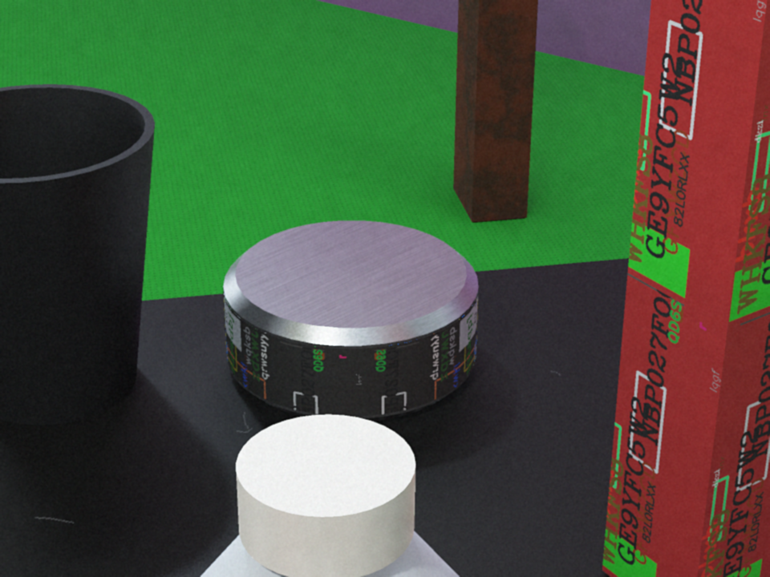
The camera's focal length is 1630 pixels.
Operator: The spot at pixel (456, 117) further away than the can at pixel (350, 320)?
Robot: yes
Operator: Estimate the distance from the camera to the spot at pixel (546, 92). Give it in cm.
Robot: Approximately 336.1 centimeters.
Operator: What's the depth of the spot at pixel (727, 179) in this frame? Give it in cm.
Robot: I'd say 37.4 centimeters.
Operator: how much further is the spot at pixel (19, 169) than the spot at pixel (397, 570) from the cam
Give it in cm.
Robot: by 27.0 centimeters
